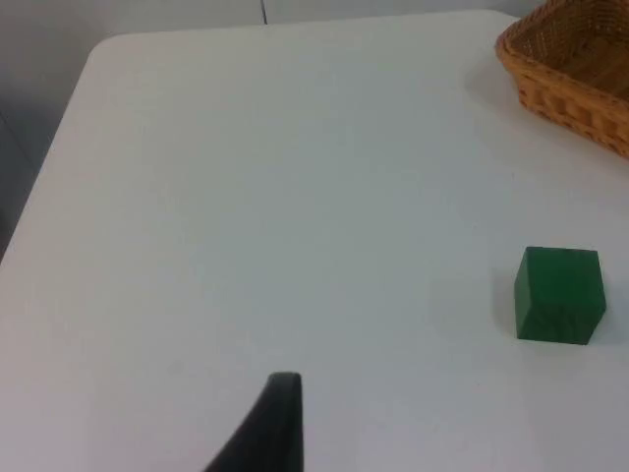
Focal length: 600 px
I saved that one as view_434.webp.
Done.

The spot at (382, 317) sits 18.2 in from the camera.
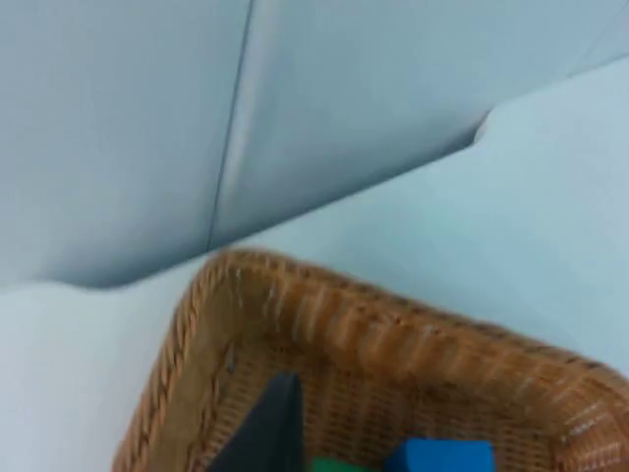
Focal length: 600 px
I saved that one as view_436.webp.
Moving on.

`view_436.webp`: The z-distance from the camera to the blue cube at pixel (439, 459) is 13.1 in.
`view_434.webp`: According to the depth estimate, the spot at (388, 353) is 17.4 in from the camera.
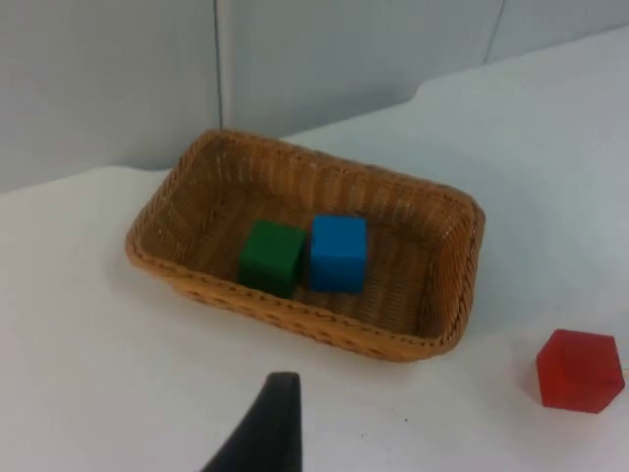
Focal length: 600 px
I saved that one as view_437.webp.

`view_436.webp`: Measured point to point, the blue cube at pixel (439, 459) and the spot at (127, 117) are 9.6 in apart.
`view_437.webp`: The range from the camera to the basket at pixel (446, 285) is 21.3 in.
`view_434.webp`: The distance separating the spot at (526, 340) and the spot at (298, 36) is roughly 18.1 in.
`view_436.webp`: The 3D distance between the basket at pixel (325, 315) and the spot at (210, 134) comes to 5.1 in.
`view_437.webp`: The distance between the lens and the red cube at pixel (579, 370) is 19.2 in.
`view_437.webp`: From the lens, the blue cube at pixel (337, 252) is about 20.7 in away.
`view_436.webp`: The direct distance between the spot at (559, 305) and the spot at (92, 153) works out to 14.3 in.
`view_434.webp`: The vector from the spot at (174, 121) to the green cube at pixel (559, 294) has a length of 16.6 in.
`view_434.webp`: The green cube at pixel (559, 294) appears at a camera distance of 16.1 in.
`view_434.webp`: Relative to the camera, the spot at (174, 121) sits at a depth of 25.1 in.
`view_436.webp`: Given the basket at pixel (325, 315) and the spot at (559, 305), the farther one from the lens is the spot at (559, 305).
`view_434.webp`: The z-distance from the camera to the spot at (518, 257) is 19.3 in.
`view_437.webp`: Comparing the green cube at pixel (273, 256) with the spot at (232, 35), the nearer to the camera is the green cube at pixel (273, 256).
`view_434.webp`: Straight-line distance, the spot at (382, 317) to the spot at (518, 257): 4.9 in.
